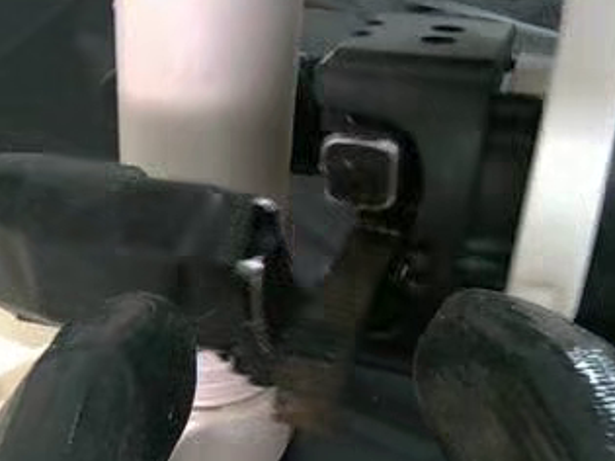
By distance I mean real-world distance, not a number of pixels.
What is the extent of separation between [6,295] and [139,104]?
4.3 centimetres

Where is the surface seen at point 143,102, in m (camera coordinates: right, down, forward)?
(-0.030, -0.023, 0.146)

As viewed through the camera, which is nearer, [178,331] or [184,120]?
[178,331]

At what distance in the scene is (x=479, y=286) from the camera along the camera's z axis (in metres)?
0.125

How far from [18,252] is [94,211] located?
0.053ft

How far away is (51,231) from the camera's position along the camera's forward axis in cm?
11.7

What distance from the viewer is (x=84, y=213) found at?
0.113 meters

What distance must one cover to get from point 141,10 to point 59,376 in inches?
3.44

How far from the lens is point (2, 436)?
64 mm

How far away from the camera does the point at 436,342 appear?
0.094m

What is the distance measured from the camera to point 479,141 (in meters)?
0.120

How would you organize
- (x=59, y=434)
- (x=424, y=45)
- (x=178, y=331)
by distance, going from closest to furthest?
(x=59, y=434)
(x=178, y=331)
(x=424, y=45)

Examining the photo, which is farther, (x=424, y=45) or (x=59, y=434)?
(x=424, y=45)

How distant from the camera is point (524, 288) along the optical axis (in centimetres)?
11.8

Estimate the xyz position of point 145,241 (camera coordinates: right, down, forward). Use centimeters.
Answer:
(-2.3, 0.2, 11.2)

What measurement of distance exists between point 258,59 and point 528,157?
0.051 meters

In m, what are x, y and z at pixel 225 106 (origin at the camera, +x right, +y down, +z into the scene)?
(-0.015, -0.022, 0.143)

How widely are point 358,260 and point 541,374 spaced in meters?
0.061

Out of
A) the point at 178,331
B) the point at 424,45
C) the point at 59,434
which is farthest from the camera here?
the point at 424,45

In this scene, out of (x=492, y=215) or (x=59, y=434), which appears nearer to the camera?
(x=59, y=434)

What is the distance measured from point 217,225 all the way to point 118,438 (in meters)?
0.047

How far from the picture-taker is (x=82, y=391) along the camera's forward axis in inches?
2.71

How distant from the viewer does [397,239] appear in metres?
0.131
